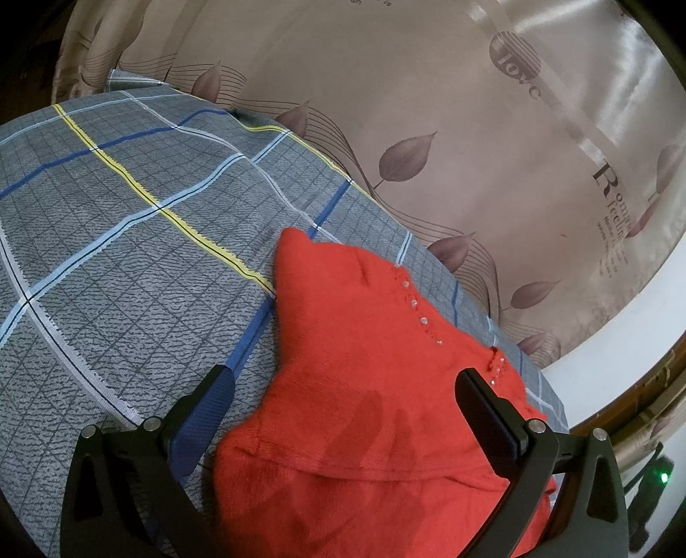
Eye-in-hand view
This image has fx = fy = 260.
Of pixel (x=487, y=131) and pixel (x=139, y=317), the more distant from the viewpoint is pixel (x=487, y=131).
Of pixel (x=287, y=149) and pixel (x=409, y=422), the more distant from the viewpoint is pixel (x=287, y=149).
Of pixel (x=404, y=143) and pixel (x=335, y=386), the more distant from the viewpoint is pixel (x=404, y=143).
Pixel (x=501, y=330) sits forty centimetres from the camera.
